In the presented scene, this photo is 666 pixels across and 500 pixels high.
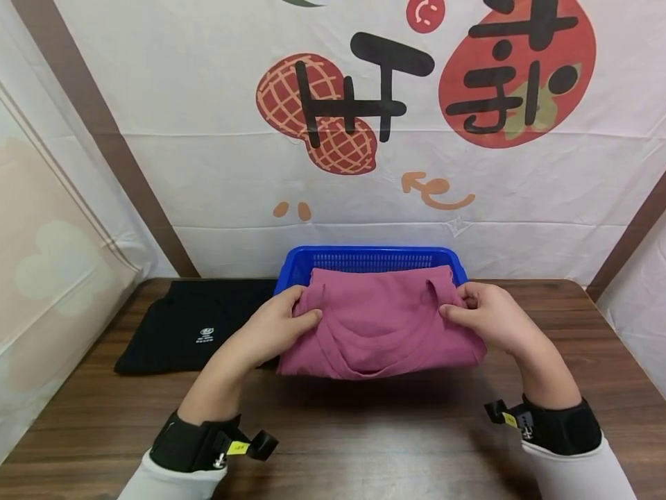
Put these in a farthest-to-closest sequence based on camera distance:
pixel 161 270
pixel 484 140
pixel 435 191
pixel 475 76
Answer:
1. pixel 161 270
2. pixel 435 191
3. pixel 484 140
4. pixel 475 76

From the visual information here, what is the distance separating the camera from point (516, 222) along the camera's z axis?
2.110 feet

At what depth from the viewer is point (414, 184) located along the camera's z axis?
60.3cm

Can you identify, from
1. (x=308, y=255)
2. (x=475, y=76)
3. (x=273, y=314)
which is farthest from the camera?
(x=308, y=255)

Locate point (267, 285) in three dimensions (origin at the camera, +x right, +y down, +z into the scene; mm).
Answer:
(-142, 88, 771)

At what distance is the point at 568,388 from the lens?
34.0 centimetres

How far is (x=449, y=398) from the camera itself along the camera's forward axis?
1.773 feet

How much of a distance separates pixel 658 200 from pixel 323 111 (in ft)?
2.16

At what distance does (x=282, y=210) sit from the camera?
2.090 ft

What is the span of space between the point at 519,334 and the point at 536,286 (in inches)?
17.81

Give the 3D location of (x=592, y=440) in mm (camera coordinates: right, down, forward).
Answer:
(278, 229, 326)

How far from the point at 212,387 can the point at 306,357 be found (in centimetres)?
11.9

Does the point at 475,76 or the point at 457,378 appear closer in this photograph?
the point at 475,76

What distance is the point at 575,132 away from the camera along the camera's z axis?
20.22 inches

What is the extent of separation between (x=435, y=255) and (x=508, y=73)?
0.38m

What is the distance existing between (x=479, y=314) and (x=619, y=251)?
1.727 ft

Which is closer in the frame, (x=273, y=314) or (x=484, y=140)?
(x=273, y=314)

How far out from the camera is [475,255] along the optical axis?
70.7cm

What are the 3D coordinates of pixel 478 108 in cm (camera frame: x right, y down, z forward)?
(23.0, -25.1, 50.3)

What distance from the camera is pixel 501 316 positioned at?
1.266 feet

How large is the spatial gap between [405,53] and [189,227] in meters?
0.50

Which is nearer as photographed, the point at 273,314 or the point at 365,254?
the point at 273,314

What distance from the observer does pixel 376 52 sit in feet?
1.50
